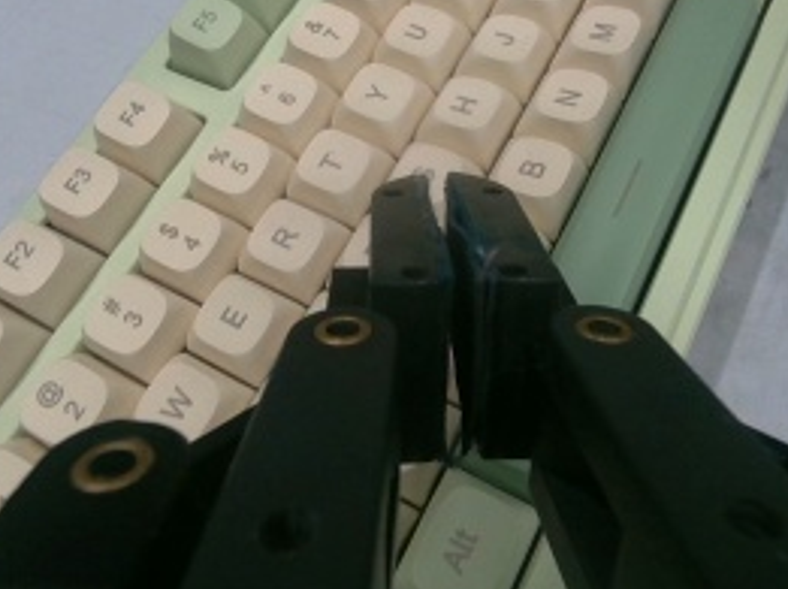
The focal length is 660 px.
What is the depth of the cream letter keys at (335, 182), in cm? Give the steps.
Physical span ~ 1.7 cm
Edges: (322, 209), (357, 139)
Span in pixels = sqrt((357 - 322)**2 + (209 - 139)**2) = 78 px
Depth = focal length * physical span / span in pixels = 660 * 1.7 / 78 = 14.4 cm
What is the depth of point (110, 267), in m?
0.137
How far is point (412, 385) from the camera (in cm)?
8.0
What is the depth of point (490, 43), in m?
0.143
